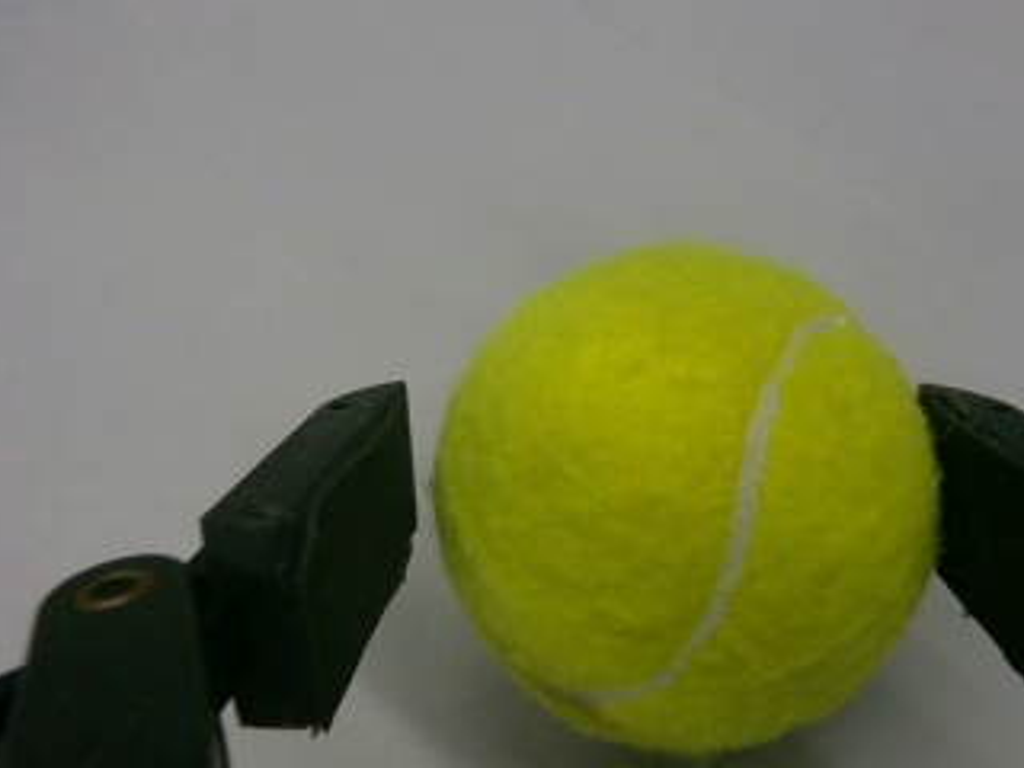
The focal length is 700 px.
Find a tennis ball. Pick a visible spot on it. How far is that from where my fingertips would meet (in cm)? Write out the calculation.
Where the fingertips would meet: at (655, 423), depth ≈ 11.2 cm
Tennis ball: at (683, 488), depth ≈ 5.9 cm
Forward = object depth - fingertip depth = 5.9 - 11.2 = -5.3 cm
Right of the fingertips ≈ -0.2 cm
Down from the fingertips ≈ 0.2 cm
Total distance = √(forward² + right² + down²) = √((-5.3)² + (-0.2)² + 0.2²) = 5.3 cm
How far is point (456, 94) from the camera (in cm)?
18.2
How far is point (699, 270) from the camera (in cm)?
7.1
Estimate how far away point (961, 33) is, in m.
0.191
